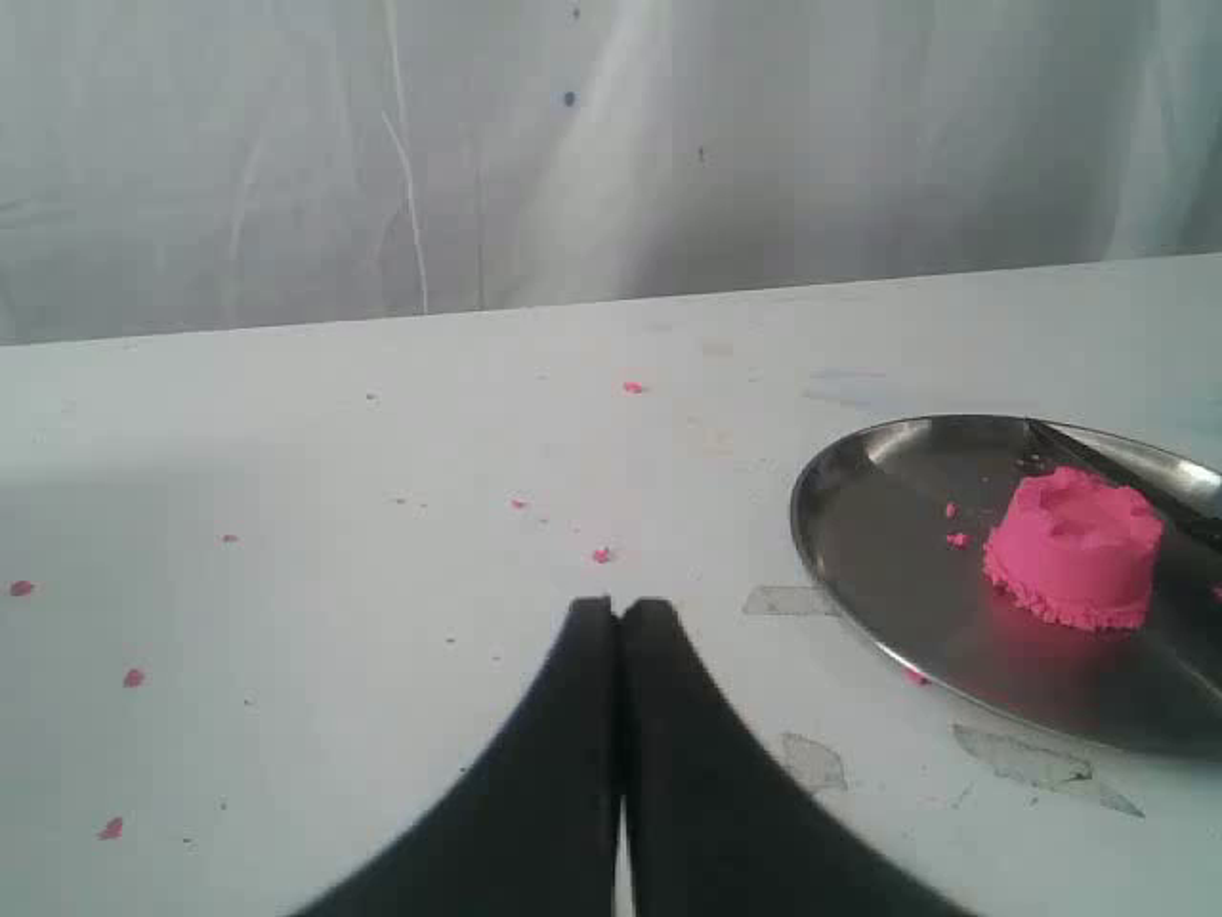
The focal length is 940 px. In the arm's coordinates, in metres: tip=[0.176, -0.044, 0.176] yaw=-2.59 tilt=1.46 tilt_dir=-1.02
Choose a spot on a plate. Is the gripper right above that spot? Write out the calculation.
Plate: pixel (898, 575)
Going straight down, the gripper lands: below the image
Error right in the image ≈ 0.136 m
Error up in the image ≈ 0.248 m
Image right, in the arm's axes = (cos(yaw), sin(yaw)) = (cos(-2.59), sin(-2.59)) = (-0.852, -0.524)
Image up, in the arm's axes = (-sin(yaw), cos(yaw)) = (0.524, -0.852)
Move = error right * image right + error up * image up = 0.136 * (-0.852, -0.524) + 0.248 * (0.524, -0.852) = (0.014, -0.283) m
New position = tip + move = (0.176, -0.044) + (0.014, -0.283) = (0.190, -0.327) m
Distance to move = sqrt(0.014^2 + (-0.283)^2) = 0.283 m
Lined up (within 0.02 m)? 0.283 >= 0.02, so no
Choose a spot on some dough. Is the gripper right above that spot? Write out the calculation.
Dough: pixel (1074, 547)
Going straight down, the gripper lands: below the image
Error right in the image ≈ 0.201 m
Error up in the image ≈ 0.238 m
Image right, in the arm's axes = (cos(yaw), sin(yaw)) = (cos(-2.59), sin(-2.59)) = (-0.852, -0.524)
Image up, in the arm's axes = (-sin(yaw), cos(yaw)) = (0.524, -0.852)
Move = error right * image right + error up * image up = 0.201 * (-0.852, -0.524) + 0.238 * (0.524, -0.852) = (-0.047, -0.308) m
New position = tip + move = (0.176, -0.044) + (-0.047, -0.308) = (0.129, -0.352) m
Distance to move = sqrt((-0.047)^2 + (-0.308)^2) = 0.312 m
Lined up (within 0.02 m)? 0.312 >= 0.02, so no
